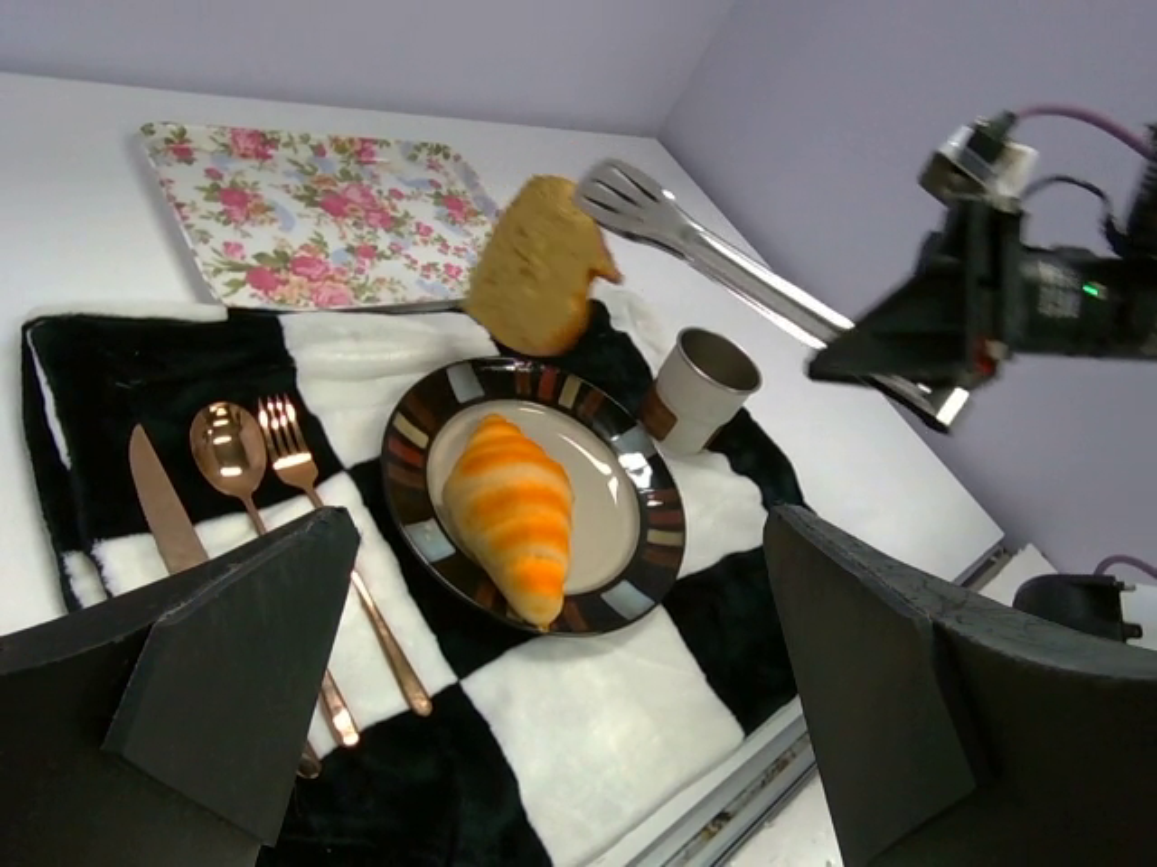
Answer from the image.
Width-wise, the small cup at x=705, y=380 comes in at 6.7 centimetres.
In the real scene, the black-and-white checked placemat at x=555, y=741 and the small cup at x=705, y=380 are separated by 27.9 centimetres, point to point.
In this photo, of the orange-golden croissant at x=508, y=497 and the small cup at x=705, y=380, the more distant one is the small cup.
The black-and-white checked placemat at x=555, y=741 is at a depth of 39.2 centimetres.
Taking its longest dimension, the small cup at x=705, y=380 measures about 10.1 centimetres.
